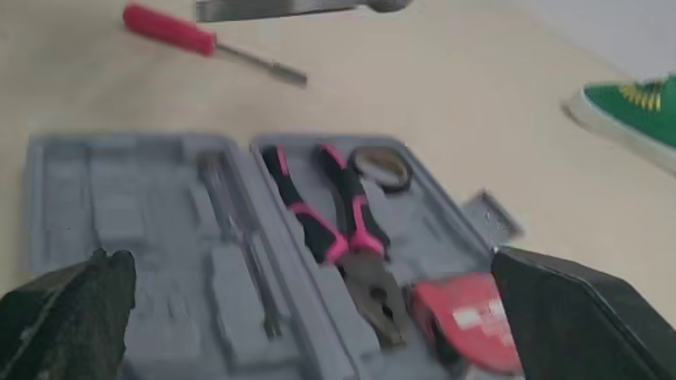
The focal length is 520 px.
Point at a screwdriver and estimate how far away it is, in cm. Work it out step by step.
Location: (141, 20)
Edges: (123, 14), (306, 75)
Size in the image = sqrt((306 - 123)^2 + (75 - 14)^2) = 193 px
True size ≈ 16.9 cm
Depth = focal length * true size / size in the image = 520 * 16.9 / 193 = 45.5 cm
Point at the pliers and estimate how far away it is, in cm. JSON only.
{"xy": [356, 251], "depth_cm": 27.8}
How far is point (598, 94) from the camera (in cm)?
53.7
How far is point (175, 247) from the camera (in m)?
0.256
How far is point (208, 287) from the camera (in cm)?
23.8
